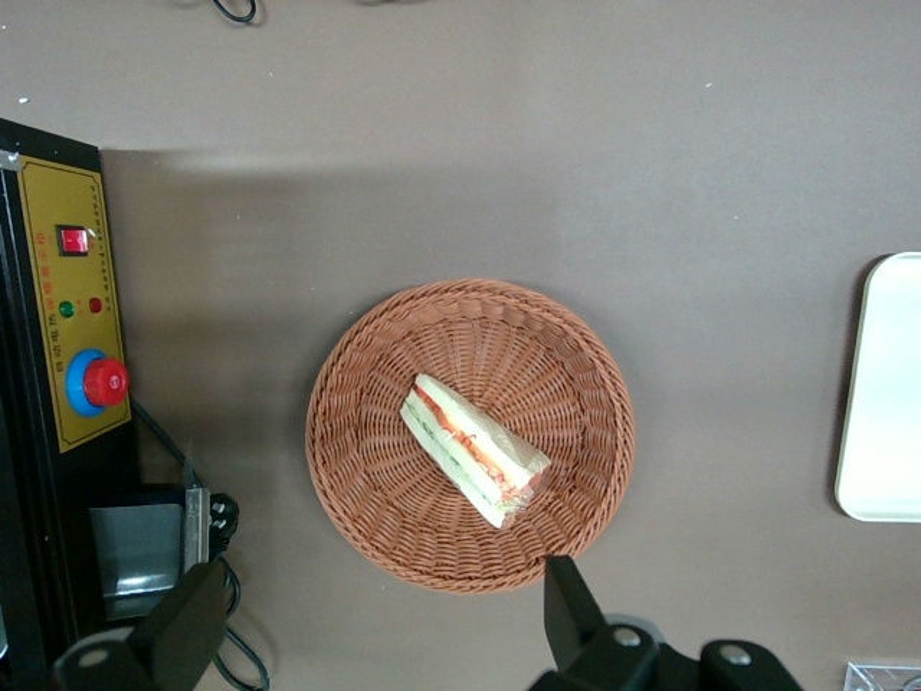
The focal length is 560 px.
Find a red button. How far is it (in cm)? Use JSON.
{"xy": [89, 382], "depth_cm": 45.5}
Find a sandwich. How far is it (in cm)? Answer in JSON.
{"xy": [474, 449], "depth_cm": 45.1}
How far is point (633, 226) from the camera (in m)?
0.516
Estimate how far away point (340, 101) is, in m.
0.499
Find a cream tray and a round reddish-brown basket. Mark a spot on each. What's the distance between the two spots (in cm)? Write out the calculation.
Cream tray: pixel (885, 389), depth: about 53.8 cm
Round reddish-brown basket: pixel (374, 518), depth: about 53.5 cm
Offset in the image plane: about 51.0 cm
Depth offset = 53.8 - 53.5 = 0.3 cm
Distance = sqrt(offset in the image plane^2 + depth offset^2) = sqrt(51.0^2 + 0.3^2) = 51.0 cm
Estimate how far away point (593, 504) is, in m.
0.514
